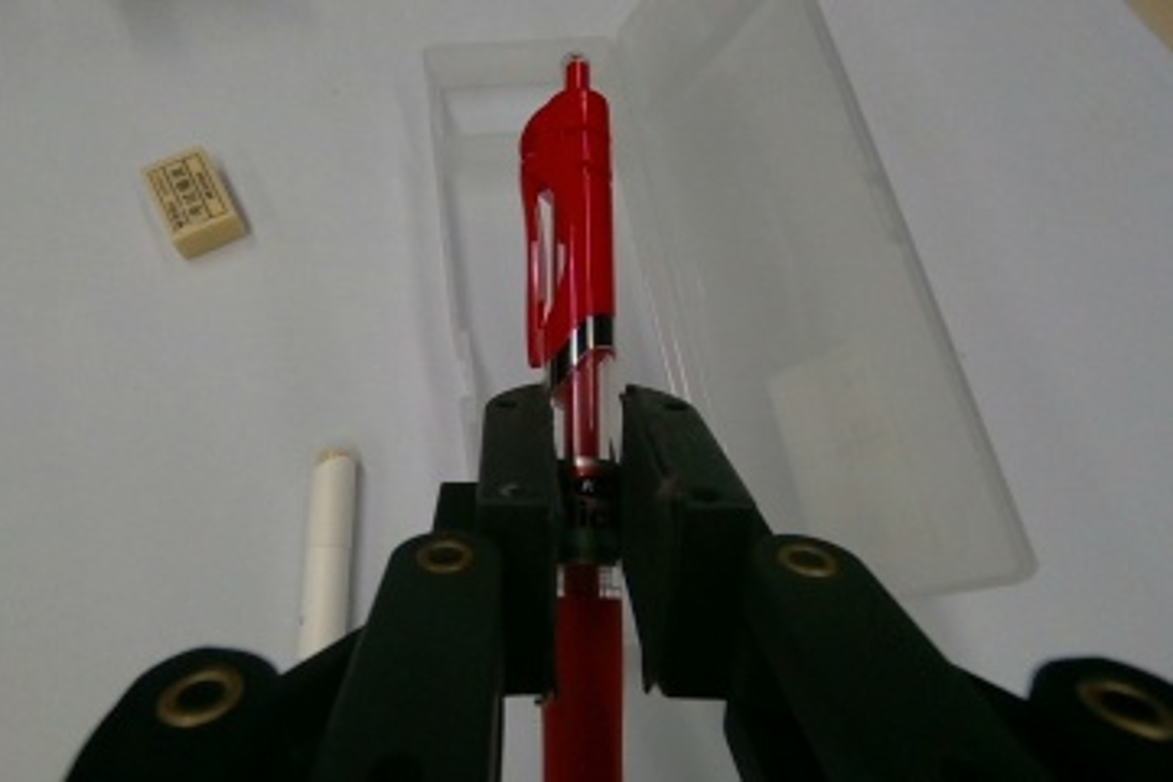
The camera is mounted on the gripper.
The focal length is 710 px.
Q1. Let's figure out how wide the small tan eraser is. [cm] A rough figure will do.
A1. 2cm.

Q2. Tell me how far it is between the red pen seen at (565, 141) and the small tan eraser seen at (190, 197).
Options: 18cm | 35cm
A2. 18cm

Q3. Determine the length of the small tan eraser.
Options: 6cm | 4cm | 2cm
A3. 4cm

